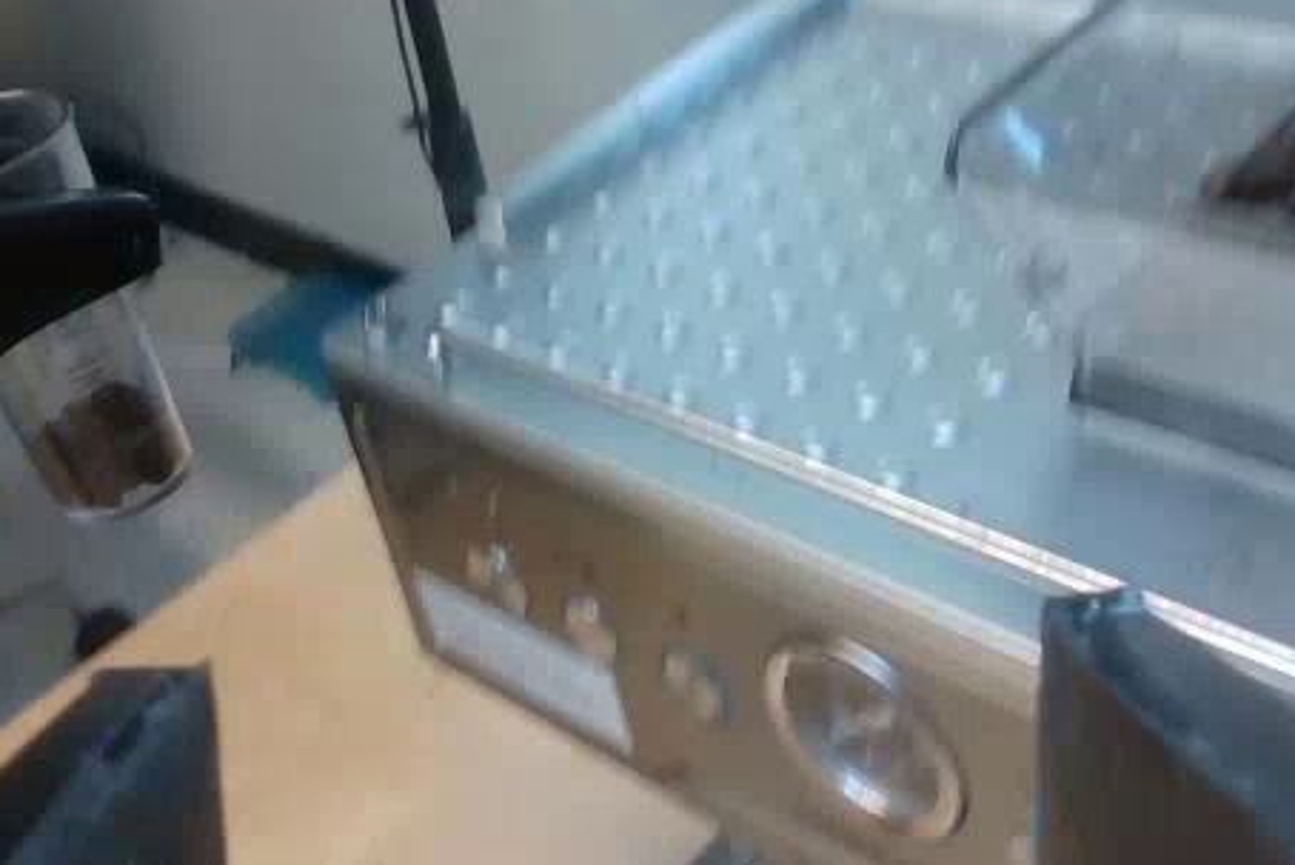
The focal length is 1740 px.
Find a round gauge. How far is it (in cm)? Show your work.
Location: (840, 706)
Edge pixels: (797, 642), (930, 838)
Size in pixels = sqrt((930 - 797)^2 + (838 - 642)^2) = 237 px
Actual size ≈ 4.5 cm
Distance from the camera = focal length * actual size / size in pixels = 1740 * 4.5 / 237 = 33.0 cm
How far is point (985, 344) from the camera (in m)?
0.355
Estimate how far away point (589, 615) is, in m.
0.381
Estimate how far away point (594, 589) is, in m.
0.373
